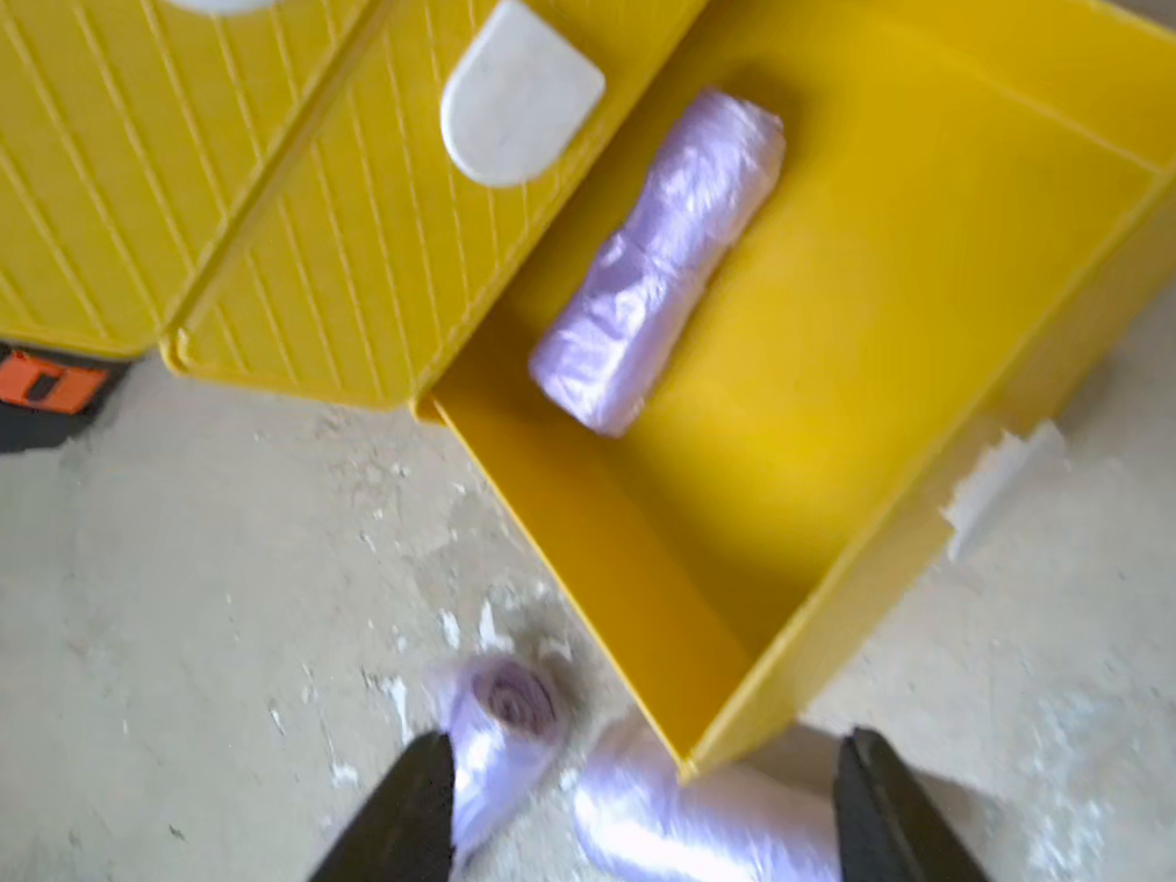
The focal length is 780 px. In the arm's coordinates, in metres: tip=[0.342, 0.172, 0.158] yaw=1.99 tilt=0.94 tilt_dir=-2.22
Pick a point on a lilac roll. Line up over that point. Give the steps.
Lilac roll: pixel (609, 344)
Where the gripper would land: (942, 689)
Error right in the image ~ -0.084 m
Error up in the image ~ 0.094 m
Image right, in the arm's axes = (cos(yaw), sin(yaw)) = (cos(1.99), sin(1.99)) = (-0.407, 0.913)
Image up, in the arm's axes = (-sin(yaw), cos(yaw)) = (-0.913, -0.407)
Move = error right * image right + error up * image up = -0.084 * (-0.407, 0.913) + 0.094 * (-0.913, -0.407) = (-0.052, -0.115) m
Target = tip + move = (0.342, 0.172) + (-0.052, -0.115) = (0.290, 0.057) m
Length of the move = sqrt((-0.052)**2 + (-0.115)**2) = 0.126 m
Lined up to begin with (within 0.02 m)? 0.126 >= 0.02, so no
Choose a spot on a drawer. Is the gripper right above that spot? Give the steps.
Drawer: pixel (1019, 141)
Where the gripper would land: (942, 689)
Error right in the image ~ 0.038 m
Error up in the image ~ 0.143 m
Image right, in the arm's axes = (cos(yaw), sin(yaw)) = (cos(1.99), sin(1.99)) = (-0.407, 0.913)
Image up, in the arm's axes = (-sin(yaw), cos(yaw)) = (-0.913, -0.407)
Move = error right * image right + error up * image up = 0.038 * (-0.407, 0.913) + 0.143 * (-0.913, -0.407) = (-0.146, -0.024) m
Target = tip + move = (0.342, 0.172) + (-0.146, -0.024) = (0.196, 0.148) m
Length of the move = sqrt((-0.146)**2 + (-0.024)**2) = 0.148 m
Lined up (within 0.02 m)? 0.148 >= 0.02, so no
